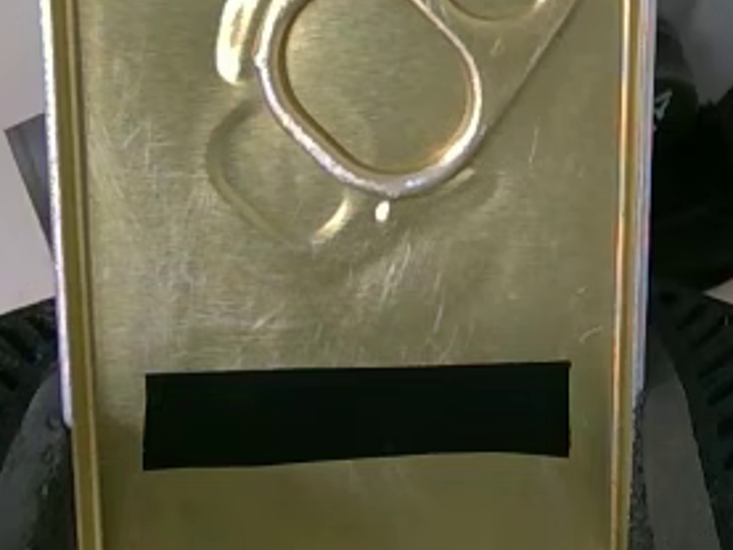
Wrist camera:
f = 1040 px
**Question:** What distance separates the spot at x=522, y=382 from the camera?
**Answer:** Approximately 9.8 centimeters.

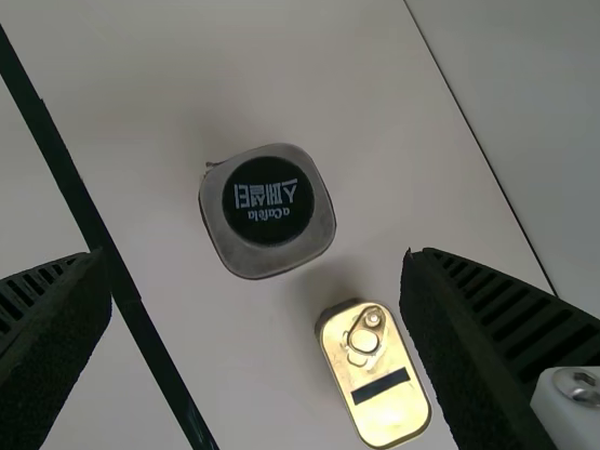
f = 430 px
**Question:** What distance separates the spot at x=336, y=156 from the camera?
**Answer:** Approximately 34.8 centimeters.

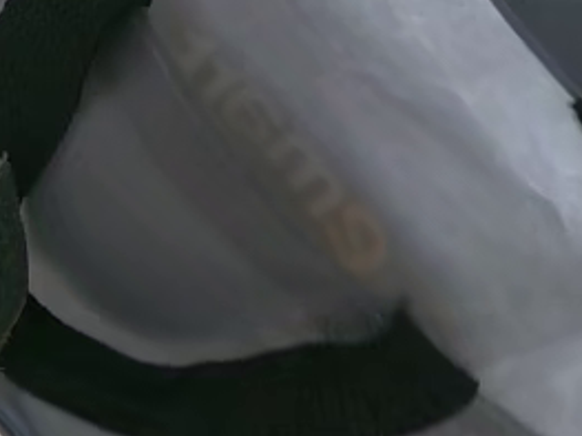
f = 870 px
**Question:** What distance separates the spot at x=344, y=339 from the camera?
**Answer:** Approximately 20.1 centimeters.

